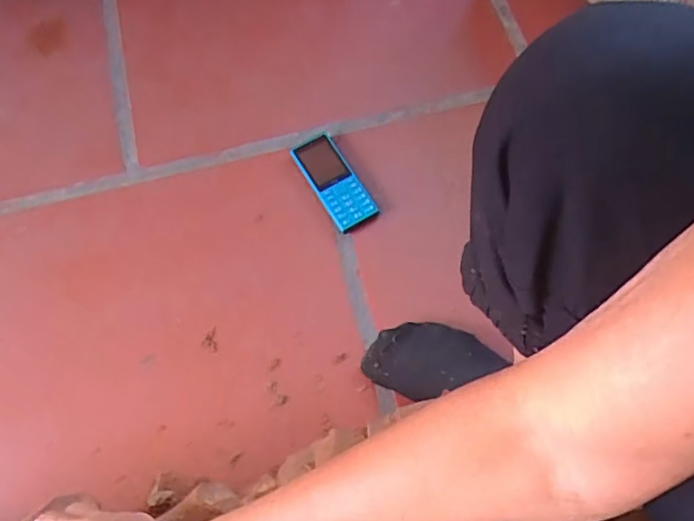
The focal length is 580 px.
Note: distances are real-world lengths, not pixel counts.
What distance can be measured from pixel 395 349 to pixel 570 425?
35.6 centimetres

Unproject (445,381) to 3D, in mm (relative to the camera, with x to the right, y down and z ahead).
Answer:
(95, 117, 562)

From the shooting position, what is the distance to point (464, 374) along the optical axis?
1.833 feet

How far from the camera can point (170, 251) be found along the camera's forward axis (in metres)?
0.666

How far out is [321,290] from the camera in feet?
2.145

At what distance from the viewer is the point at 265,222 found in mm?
683

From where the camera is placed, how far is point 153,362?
2.039ft

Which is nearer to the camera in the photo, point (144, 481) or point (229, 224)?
point (144, 481)

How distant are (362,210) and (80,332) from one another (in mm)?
337

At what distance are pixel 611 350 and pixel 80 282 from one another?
0.576m

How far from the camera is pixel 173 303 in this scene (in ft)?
2.119

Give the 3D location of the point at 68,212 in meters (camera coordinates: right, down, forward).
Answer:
(-0.323, -0.055, 0.677)

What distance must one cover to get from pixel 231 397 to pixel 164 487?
0.106 m

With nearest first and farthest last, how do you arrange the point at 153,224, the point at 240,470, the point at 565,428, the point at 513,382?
the point at 565,428
the point at 513,382
the point at 240,470
the point at 153,224

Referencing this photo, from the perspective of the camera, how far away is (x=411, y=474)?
28.6cm

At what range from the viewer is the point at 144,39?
780 millimetres

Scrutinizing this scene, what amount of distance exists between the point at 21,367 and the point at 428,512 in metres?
0.514

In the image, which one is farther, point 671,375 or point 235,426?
point 235,426

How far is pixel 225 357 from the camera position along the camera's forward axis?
627 millimetres

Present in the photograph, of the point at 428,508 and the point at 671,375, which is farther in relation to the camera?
the point at 428,508

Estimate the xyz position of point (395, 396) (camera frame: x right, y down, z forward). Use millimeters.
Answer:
(49, 139, 593)

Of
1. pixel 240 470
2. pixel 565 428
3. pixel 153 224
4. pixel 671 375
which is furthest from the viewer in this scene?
pixel 153 224

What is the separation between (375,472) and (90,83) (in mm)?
692
